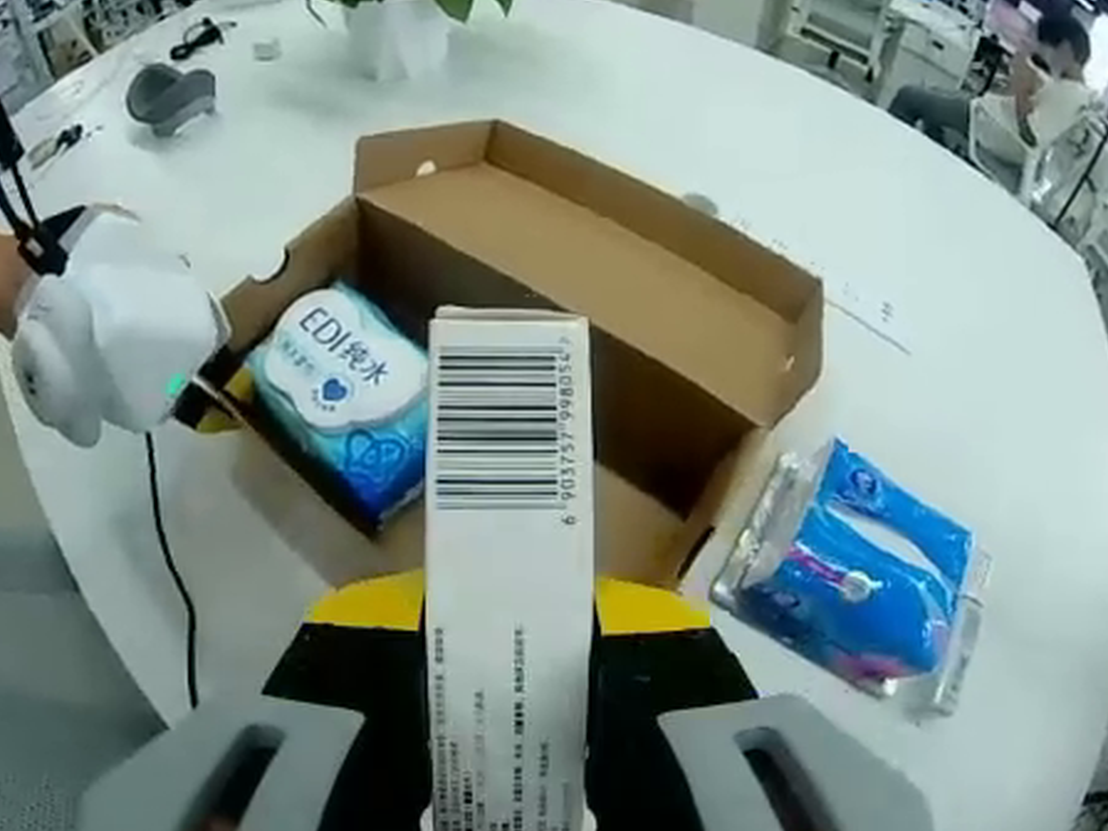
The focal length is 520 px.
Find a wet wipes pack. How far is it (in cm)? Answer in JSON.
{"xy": [335, 372], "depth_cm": 28.1}
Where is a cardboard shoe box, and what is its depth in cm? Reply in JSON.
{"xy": [478, 216], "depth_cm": 33.6}
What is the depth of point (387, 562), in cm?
27.4
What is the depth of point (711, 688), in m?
0.062
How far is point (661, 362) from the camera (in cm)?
24.7
